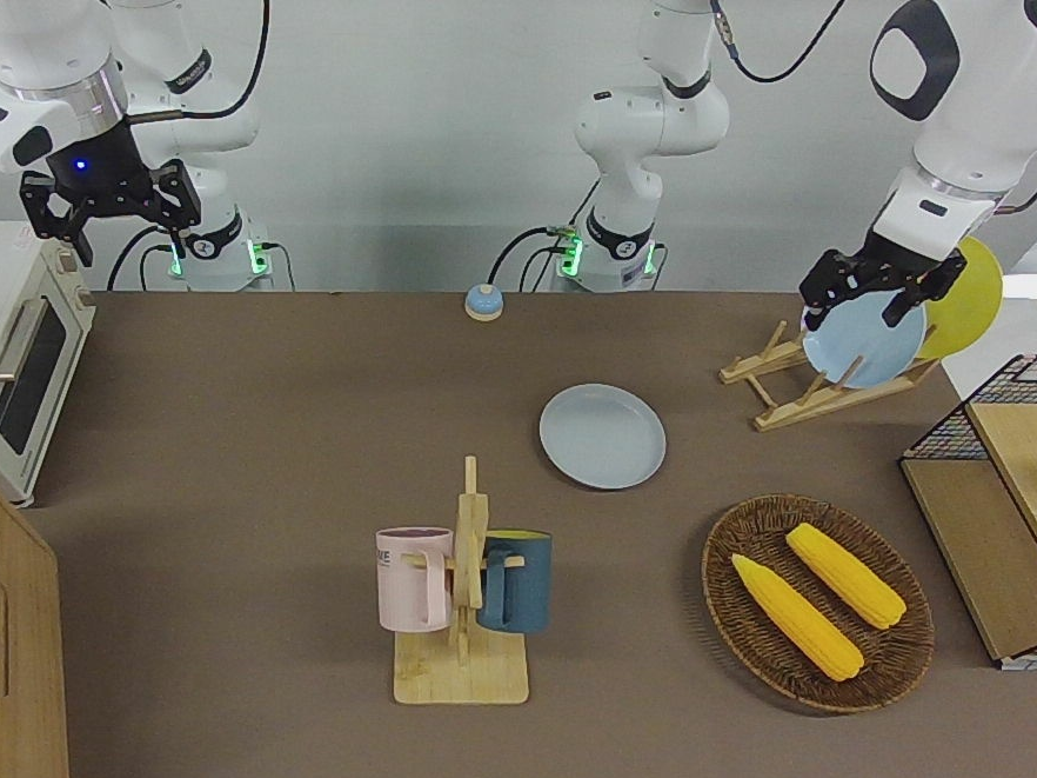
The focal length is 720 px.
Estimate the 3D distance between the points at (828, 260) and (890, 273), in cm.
6.7
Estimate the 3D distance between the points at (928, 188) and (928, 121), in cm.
5.7
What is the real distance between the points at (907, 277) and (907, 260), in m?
0.049
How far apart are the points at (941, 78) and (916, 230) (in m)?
0.122
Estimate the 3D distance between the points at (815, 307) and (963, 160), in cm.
20.3
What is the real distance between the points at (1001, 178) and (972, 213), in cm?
3.2
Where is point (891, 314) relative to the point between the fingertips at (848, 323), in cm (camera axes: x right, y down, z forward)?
4.2, -0.8, -1.1
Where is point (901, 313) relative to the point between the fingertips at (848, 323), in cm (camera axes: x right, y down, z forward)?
4.4, -0.7, -2.4
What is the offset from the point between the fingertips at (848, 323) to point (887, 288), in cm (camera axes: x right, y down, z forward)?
0.5, -2.7, -6.0
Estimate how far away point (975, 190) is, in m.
0.615
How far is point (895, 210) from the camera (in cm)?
63.4
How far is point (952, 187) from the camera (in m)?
0.621
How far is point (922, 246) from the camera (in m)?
0.626
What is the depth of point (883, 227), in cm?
63.9
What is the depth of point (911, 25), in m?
0.610
